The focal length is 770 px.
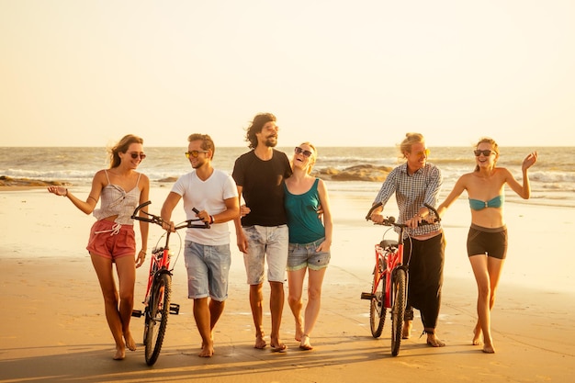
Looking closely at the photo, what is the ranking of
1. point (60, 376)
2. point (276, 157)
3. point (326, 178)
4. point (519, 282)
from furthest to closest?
point (326, 178) > point (519, 282) > point (276, 157) > point (60, 376)

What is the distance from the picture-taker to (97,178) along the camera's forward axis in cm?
616

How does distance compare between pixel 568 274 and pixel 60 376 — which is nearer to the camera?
pixel 60 376

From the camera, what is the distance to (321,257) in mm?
6605

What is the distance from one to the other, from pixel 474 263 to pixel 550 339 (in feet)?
3.42

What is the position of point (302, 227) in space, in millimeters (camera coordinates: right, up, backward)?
(130, -308, -6629)

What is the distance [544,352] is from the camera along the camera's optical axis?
6.47 meters

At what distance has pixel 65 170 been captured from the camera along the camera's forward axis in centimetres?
5506

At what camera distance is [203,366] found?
5824 millimetres

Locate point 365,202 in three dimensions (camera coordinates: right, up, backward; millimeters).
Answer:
(2355, -334, -23406)

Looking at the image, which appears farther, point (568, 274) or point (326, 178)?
point (326, 178)

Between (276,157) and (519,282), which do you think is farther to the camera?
(519,282)

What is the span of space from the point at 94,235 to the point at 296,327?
197cm

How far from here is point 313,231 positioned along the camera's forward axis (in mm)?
6625

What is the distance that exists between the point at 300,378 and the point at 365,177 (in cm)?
3660

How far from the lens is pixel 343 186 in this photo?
1372 inches

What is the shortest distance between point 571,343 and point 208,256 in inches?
131

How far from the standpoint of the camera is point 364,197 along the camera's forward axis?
26516mm

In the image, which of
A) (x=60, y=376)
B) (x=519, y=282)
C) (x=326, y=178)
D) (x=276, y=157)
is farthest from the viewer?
(x=326, y=178)

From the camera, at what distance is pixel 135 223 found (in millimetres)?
15312

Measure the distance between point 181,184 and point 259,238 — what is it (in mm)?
848

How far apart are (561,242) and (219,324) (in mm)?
8057

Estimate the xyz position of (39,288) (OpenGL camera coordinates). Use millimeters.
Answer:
(-2851, -1121, -8883)
